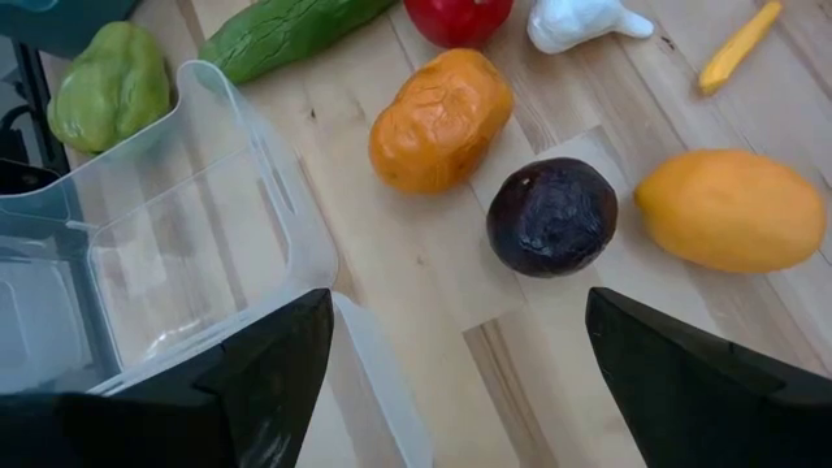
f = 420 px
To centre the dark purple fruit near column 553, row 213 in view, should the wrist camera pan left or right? Right.
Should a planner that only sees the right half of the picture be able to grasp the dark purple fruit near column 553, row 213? Yes.
